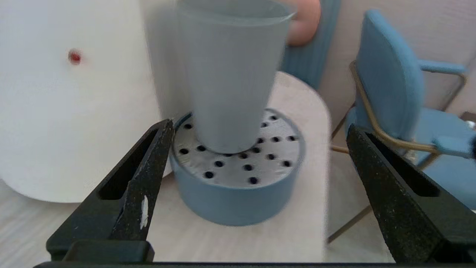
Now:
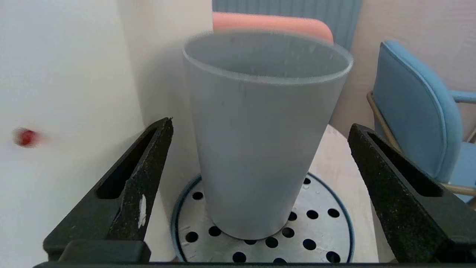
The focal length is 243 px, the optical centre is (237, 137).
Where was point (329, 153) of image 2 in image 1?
[301, 106]
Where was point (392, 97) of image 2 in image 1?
[370, 66]
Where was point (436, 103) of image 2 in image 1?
[403, 68]
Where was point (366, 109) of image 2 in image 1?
[349, 79]
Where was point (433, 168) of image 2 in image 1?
[398, 128]
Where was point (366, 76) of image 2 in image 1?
[350, 47]
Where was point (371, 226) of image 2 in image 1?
[325, 156]
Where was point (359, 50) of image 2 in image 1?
[345, 20]
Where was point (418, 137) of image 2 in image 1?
[388, 101]
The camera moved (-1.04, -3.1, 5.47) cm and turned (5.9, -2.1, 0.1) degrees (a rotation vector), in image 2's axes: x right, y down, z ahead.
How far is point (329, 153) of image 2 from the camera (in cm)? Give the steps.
Match in image 1: (301, 106)
Lens distortion: small
Without the rotation = (301, 106) rotated by (-5.9, 2.1, -0.1) degrees = (310, 131)
Parallax in y = 131 - 153 = -22 px
Pixels from centre = 131 - 137 = -6 px
Depth = (focal length * move down - pixels from centre * move ahead) / parallax = (243 * (-3.1) - (-6) * 5.47) / (-22) = (-753.3 - (-32.82)) / (-22) = -720.48 / (-22) = 32.7 cm
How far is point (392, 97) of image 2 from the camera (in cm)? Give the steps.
Match in image 1: (370, 66)
Lens distortion: small
Without the rotation = (370, 66) rotated by (-5.9, 2.1, -0.1) degrees = (378, 91)
Parallax in x = 378 - 392 = -14 px
Pixels from centre = 378 - 237 = 141 px
Depth = (focal length * move right - pixels from centre * move ahead) / parallax = (243 * (-1.04) - 141 * 5.47) / (-14) = (-252.72 - 771.27) / (-14) = -1023.99 / (-14) = 73.1 cm
